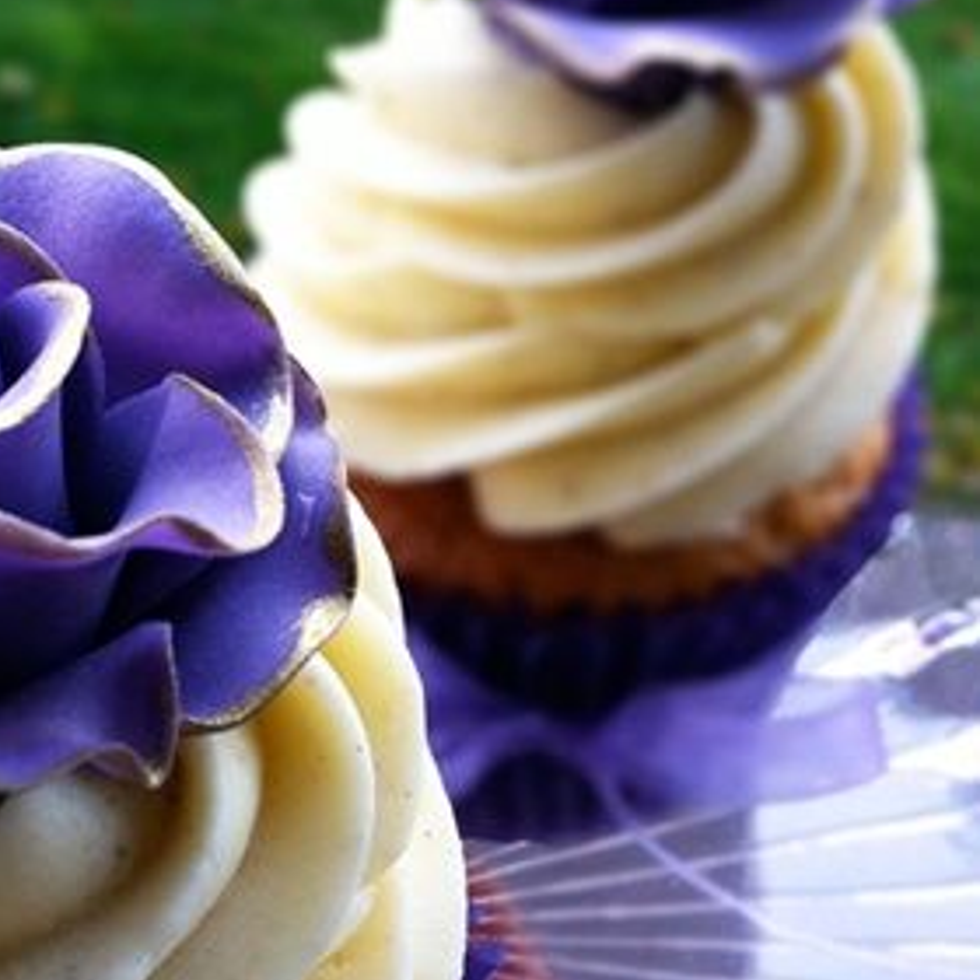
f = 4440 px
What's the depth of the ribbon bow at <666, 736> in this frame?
45.1 cm.
